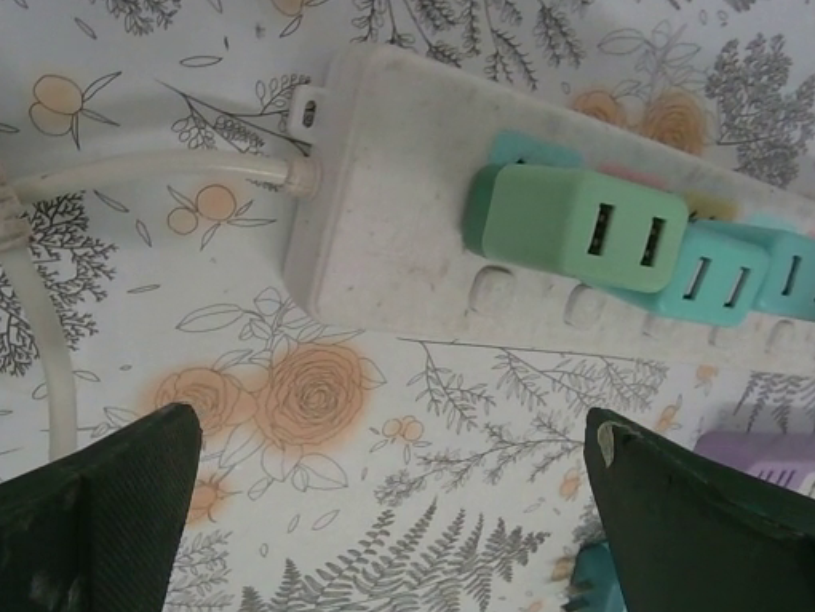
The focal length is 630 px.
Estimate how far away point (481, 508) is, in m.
0.290
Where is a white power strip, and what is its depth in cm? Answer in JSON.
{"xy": [401, 127], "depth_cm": 16.7}
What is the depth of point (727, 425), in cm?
35.2
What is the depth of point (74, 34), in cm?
15.4
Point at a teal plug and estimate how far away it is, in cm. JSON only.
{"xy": [576, 222], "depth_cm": 14.7}
